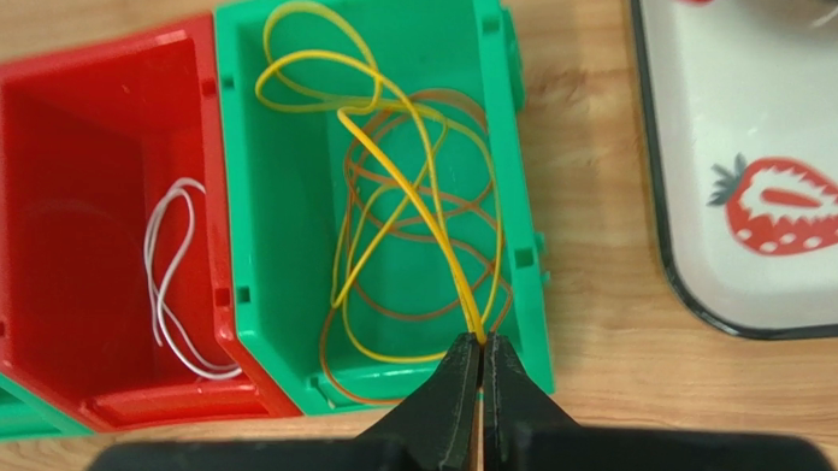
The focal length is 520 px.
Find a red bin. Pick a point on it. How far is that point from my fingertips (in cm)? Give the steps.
Where the fingertips would meet: pixel (477, 347), depth ≈ 14.9 cm
Red bin: pixel (102, 111), depth ≈ 26.5 cm
Forward = object depth - fingertip depth = 26.5 - 14.9 = 11.6 cm
Right of the fingertips ≈ -19.4 cm
Down from the fingertips ≈ -10.7 cm
Total distance = √(forward² + right² + down²) = √(11.6² + (-19.4)² + (-10.7)²) = 25.0 cm
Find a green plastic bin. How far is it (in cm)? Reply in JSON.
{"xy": [442, 41], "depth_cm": 25.4}
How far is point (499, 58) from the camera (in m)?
0.19
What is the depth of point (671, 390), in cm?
24.7
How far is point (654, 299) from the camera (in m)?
0.25
